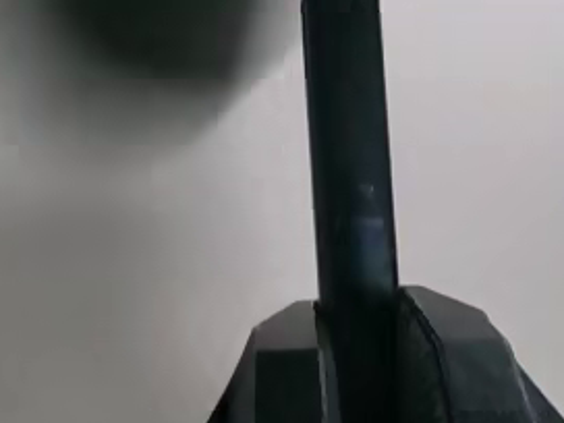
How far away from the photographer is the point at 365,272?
93 mm

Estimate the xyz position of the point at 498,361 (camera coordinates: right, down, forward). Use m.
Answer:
(0.020, 0.014, 0.074)

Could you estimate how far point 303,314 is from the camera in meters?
0.09

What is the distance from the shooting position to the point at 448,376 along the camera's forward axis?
7.1 centimetres

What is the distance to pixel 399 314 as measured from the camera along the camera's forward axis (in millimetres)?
91

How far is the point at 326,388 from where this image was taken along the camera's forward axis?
7.3 centimetres

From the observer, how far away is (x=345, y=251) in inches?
3.72

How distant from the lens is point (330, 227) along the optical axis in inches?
3.79

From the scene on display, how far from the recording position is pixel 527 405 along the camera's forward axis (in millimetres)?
69

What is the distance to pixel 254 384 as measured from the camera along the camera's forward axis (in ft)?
0.24
